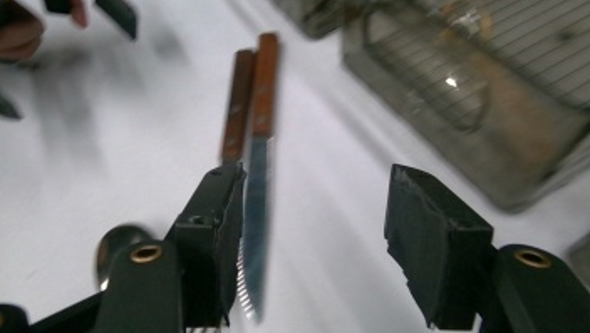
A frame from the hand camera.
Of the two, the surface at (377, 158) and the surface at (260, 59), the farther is the surface at (260, 59).
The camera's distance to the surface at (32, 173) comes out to 241 mm.
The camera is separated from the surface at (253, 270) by 180 mm.
